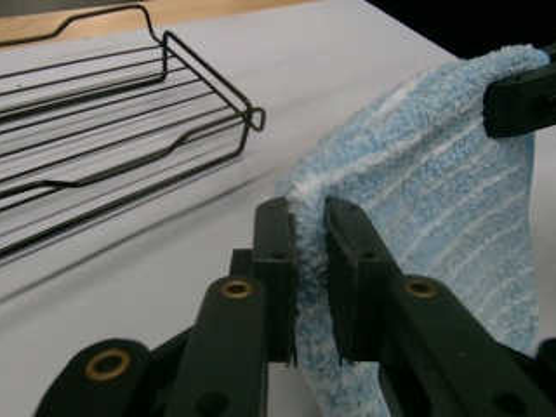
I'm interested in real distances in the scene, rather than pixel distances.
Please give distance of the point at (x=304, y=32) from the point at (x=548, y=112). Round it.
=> 35 cm.
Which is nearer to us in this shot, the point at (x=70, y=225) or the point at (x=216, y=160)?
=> The point at (x=70, y=225).
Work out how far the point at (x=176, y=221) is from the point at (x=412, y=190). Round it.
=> 15 cm.
